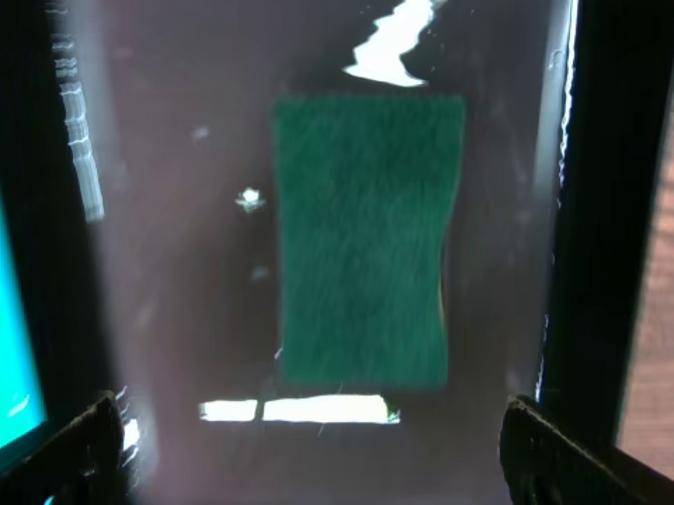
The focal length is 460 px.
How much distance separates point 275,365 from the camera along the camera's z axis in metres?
0.18

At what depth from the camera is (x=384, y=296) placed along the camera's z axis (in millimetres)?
140

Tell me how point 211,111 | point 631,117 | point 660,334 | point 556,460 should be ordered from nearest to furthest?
point 556,460 < point 631,117 < point 211,111 < point 660,334

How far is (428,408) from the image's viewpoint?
18.2cm

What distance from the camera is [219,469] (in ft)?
0.62

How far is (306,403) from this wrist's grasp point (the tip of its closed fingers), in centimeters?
9.1

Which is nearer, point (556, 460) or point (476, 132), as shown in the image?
point (556, 460)

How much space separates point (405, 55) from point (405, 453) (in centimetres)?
15.1

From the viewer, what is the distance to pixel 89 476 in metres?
0.08

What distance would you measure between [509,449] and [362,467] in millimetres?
111

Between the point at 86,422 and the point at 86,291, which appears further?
the point at 86,291

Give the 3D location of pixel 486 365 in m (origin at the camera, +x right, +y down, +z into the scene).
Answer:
(0.057, 0.043, 0.177)

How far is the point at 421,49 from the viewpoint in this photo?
147 millimetres

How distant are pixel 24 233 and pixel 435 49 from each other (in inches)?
5.59

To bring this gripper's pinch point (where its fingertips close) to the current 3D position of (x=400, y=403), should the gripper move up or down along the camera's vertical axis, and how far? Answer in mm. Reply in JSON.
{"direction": "down", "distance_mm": 25}

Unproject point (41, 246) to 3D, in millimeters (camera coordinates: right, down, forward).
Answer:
(-96, -2, 142)

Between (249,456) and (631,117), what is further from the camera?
(249,456)

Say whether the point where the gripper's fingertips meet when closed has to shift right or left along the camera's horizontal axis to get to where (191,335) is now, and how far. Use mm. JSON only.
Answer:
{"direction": "left", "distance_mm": 50}

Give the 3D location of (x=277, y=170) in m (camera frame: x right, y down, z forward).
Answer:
(-0.017, -0.024, 0.130)

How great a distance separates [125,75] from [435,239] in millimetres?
115

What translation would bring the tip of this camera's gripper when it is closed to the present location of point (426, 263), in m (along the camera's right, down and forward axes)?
(0.032, -0.031, 0.042)

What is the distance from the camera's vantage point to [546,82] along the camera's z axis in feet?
0.49

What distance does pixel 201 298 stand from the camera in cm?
17.0

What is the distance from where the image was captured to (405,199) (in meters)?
0.13

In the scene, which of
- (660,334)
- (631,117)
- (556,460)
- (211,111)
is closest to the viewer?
(556,460)

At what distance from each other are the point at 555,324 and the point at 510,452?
90 millimetres

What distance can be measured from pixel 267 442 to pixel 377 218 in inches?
4.38
